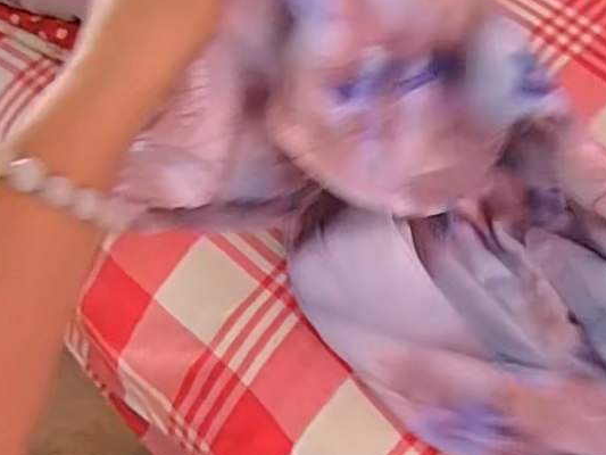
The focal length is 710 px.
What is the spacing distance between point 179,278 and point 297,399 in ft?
0.38

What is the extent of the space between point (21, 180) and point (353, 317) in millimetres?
210

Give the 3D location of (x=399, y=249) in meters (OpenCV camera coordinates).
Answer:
(0.059, 0.014, 0.428)

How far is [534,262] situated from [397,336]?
3.80 inches

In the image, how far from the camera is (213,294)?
1.522ft

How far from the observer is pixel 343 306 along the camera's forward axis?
0.42 m

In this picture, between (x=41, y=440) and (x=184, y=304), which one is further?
(x=41, y=440)

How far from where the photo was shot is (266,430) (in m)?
0.42

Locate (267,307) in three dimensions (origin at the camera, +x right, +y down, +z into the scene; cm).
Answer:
(-2.2, 5.1, 44.8)

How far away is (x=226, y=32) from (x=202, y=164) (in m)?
0.07

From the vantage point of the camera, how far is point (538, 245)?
1.417 ft

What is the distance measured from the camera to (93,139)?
0.972ft

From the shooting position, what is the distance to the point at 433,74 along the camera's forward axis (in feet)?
1.20

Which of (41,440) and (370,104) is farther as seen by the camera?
(41,440)

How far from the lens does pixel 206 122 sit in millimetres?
354

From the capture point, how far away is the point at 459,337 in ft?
1.33

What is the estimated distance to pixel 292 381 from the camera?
1.406ft

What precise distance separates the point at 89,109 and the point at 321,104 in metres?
0.10

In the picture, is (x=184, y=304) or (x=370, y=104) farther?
(x=184, y=304)

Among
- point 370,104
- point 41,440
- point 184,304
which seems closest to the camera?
point 370,104

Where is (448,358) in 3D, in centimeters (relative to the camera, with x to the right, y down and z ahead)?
(7.7, 6.9, 37.4)

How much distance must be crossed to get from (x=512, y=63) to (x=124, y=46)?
18.0 centimetres

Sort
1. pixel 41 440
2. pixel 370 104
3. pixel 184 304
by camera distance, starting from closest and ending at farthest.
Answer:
pixel 370 104
pixel 184 304
pixel 41 440
